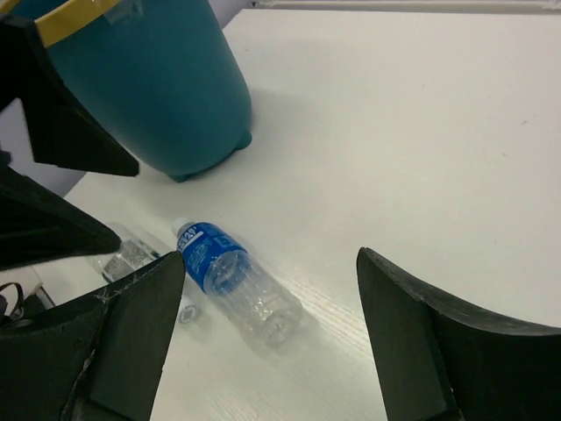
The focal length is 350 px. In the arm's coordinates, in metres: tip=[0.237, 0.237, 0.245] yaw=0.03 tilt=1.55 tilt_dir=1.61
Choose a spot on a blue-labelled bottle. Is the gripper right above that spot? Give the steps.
Blue-labelled bottle: pixel (264, 310)
Going straight down, the gripper lands at: (365, 375)
Offset right in the picture ≈ -0.099 m
Offset up in the picture ≈ 0.074 m
Picture right, in the arm's axes = (cos(yaw), sin(yaw)) = (cos(0.03), sin(0.03)) = (1.000, 0.030)
Picture up, in the arm's axes = (-sin(yaw), cos(yaw)) = (-0.030, 1.000)
Move = offset right · picture right + offset up · picture up = -0.099 · (1.000, 0.030) + 0.074 · (-0.030, 1.000) = (-0.101, 0.071) m
Goal = tip + move = (0.237, 0.237) + (-0.101, 0.071) = (0.136, 0.308) m
Distance to move = √((-0.101)² + 0.071²) = 0.123 m
Lined up (within 0.02 m)? 0.123 ≥ 0.02, so no
